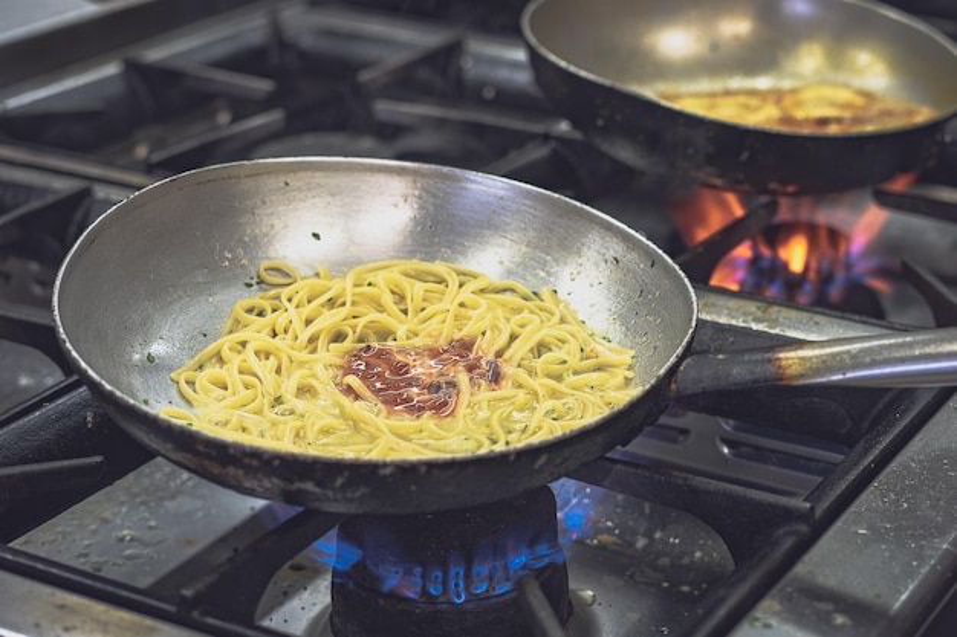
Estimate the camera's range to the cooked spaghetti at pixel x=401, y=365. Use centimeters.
93.5 centimeters.
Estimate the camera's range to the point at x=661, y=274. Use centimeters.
95.4 centimeters.
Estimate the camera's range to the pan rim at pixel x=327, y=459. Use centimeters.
77.5 centimeters.
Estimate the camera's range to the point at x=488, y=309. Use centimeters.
99.0 centimeters.
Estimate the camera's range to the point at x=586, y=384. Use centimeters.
93.2 centimeters.
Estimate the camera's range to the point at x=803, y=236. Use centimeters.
120.4 centimeters.
